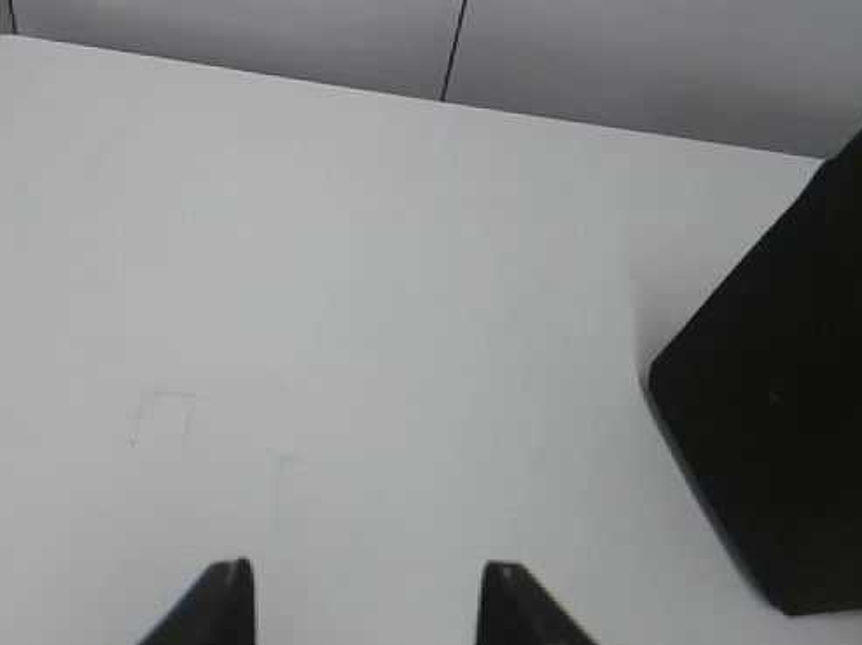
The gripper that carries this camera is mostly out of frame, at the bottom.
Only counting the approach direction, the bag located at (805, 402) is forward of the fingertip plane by 25.9 cm.
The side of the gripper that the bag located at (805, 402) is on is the right.
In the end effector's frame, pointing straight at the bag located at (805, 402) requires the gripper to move down.
